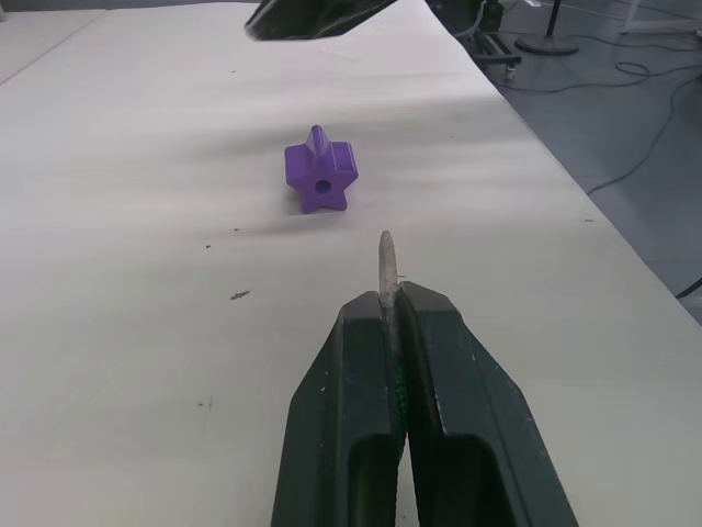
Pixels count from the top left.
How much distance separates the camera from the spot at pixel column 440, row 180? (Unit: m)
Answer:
0.227 m
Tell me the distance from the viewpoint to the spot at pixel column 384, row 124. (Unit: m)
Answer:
0.277 m
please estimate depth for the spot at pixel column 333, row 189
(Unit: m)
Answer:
0.201 m
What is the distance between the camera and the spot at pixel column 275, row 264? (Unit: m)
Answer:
0.181 m
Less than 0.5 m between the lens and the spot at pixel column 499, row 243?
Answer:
yes
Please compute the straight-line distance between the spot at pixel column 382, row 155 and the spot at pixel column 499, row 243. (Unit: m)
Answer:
0.090 m
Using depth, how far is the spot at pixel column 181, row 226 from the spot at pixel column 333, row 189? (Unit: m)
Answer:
0.073 m
